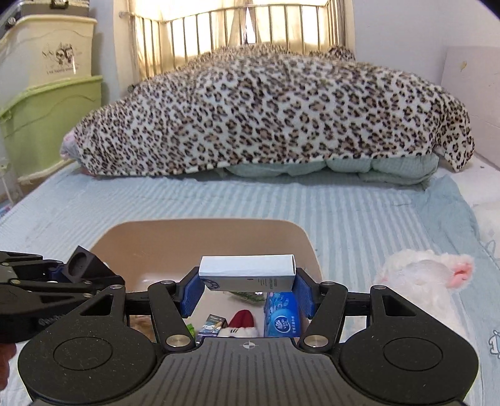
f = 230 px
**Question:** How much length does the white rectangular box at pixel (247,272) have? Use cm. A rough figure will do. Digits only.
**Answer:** 5

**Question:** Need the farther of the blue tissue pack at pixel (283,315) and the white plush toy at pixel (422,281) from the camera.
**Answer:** blue tissue pack

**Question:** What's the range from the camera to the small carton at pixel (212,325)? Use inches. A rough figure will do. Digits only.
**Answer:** 11

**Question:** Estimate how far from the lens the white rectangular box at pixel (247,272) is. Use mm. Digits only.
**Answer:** 122

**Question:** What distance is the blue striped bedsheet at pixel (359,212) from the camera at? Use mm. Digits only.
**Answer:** 497

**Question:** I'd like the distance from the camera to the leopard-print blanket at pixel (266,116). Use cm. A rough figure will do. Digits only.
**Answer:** 55

